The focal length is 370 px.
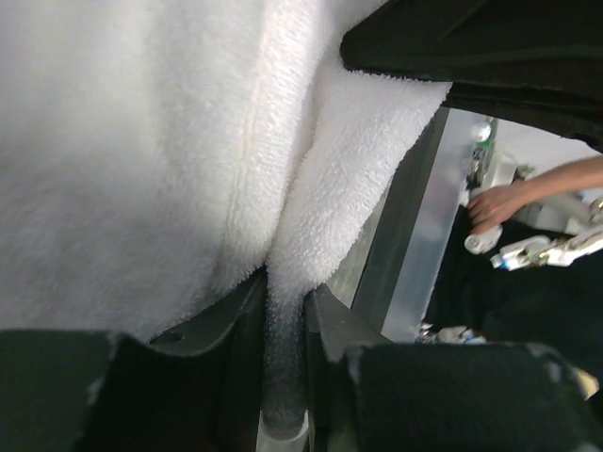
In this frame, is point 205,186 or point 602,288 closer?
point 205,186

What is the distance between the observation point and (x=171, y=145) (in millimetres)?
98

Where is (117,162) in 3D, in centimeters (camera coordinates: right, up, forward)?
(-4.4, 1.6, 8.9)

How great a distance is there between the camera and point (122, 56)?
0.083 m

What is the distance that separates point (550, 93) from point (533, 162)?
1083mm

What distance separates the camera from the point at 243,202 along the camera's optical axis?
11.3 cm

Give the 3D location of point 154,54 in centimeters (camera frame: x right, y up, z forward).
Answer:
(-3.5, 4.2, 8.8)

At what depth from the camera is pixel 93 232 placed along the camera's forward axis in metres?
0.089

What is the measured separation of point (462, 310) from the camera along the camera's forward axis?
3.293 ft

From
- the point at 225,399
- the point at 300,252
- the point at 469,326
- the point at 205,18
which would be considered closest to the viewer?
the point at 225,399

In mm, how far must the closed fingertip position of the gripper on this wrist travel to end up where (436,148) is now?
333

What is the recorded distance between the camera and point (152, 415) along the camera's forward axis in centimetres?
4.2

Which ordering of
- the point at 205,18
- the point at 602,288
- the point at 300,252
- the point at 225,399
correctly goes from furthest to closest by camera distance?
the point at 602,288
the point at 300,252
the point at 205,18
the point at 225,399

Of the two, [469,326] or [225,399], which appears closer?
[225,399]

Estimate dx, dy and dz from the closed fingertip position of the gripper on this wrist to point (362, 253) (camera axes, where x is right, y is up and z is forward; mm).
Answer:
(55, -3, 144)

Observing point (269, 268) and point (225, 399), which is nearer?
point (225, 399)

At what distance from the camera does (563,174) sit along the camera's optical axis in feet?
2.716

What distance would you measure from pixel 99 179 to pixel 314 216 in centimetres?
5.9

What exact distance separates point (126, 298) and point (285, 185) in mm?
56

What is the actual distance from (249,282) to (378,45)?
0.088 m

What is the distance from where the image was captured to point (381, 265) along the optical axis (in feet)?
1.112

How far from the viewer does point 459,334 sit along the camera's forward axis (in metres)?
0.995

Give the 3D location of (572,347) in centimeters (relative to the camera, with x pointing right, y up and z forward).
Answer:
(64.3, -28.3, 86.1)

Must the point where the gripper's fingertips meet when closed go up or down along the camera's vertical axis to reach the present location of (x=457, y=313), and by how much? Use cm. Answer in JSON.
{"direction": "down", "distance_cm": 21.5}

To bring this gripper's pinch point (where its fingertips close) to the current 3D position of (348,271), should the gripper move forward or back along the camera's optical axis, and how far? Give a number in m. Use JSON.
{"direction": "forward", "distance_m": 0.126}

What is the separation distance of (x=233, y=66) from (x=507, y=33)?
7.5cm

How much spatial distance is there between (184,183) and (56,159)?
32 millimetres
